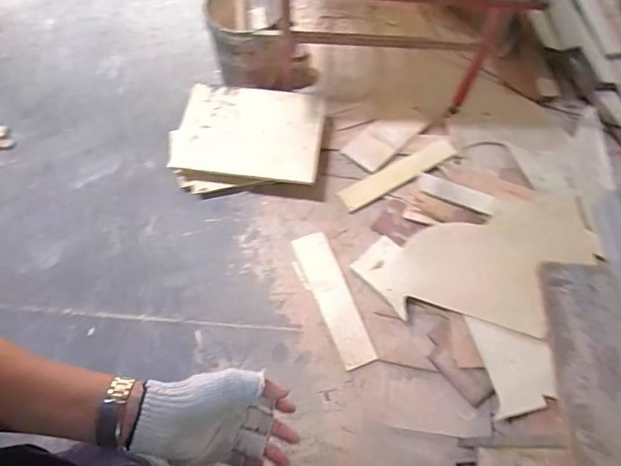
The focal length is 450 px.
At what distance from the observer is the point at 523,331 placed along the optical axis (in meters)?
1.273

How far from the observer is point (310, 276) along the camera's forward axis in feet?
4.853

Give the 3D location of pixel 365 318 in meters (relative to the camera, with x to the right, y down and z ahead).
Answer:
(0.171, 0.267, 1.409)

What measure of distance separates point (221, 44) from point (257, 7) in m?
0.196

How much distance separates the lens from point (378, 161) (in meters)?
1.615

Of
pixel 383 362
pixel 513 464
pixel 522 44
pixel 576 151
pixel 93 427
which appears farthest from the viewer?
pixel 522 44

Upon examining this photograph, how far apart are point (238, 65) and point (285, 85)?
0.218 metres

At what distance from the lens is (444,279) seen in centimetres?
138.0

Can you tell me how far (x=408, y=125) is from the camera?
165.6 centimetres

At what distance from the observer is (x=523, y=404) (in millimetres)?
1229

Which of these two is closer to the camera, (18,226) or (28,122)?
(18,226)

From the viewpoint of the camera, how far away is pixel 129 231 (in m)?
1.524

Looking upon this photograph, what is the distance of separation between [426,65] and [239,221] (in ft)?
3.430

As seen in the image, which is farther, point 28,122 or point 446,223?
point 28,122

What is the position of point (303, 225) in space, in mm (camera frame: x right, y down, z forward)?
(-24, -25, 1546)

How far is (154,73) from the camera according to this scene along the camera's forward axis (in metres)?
1.796

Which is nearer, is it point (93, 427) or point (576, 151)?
point (93, 427)

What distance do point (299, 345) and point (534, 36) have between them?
4.632ft

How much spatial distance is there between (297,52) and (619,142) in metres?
1.230

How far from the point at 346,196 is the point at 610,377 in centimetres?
105.7

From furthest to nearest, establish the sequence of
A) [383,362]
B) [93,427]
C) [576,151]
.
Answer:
[576,151] > [383,362] > [93,427]

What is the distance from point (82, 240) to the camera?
1.519 metres

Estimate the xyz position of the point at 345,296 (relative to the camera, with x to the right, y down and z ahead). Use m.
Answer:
(0.113, 0.202, 1.437)
